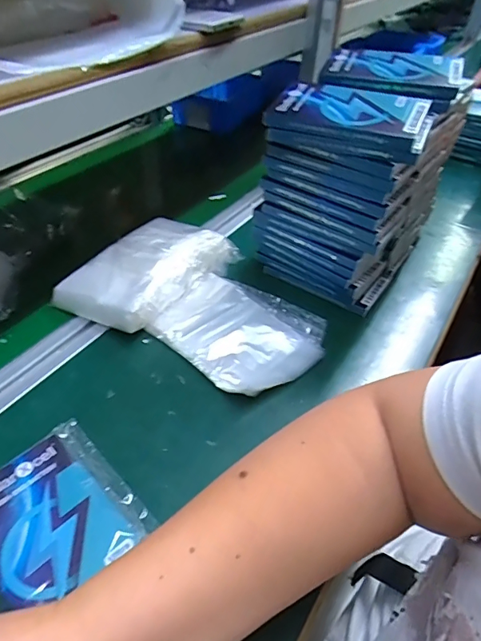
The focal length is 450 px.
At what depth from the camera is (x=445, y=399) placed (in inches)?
8.57

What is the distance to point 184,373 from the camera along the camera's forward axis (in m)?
0.430

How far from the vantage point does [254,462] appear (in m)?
0.234

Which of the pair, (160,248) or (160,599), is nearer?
(160,599)

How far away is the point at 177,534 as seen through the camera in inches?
8.09

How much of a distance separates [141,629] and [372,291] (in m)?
0.418

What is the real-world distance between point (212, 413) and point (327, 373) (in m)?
0.120

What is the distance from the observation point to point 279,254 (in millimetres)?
520

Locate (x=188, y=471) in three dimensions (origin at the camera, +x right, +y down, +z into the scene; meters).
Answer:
(-0.042, 0.122, 0.360)

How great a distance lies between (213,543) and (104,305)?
11.82 inches

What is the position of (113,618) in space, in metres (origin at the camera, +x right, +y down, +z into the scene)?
(-0.051, 0.120, 0.181)

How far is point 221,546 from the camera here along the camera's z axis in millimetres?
203

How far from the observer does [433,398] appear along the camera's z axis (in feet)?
0.736

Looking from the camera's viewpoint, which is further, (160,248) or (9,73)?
(160,248)

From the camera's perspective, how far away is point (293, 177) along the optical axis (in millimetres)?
447

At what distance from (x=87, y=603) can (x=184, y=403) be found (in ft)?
0.748

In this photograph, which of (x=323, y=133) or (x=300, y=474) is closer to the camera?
(x=300, y=474)

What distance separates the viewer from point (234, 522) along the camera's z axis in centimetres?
20.8

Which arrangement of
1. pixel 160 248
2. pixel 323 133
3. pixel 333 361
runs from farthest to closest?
pixel 160 248 → pixel 333 361 → pixel 323 133

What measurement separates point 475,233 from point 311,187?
343mm

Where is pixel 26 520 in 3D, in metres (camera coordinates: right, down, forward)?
(-0.143, 0.134, 0.300)

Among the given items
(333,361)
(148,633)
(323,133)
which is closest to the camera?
(148,633)

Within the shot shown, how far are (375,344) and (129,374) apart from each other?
25.3 centimetres
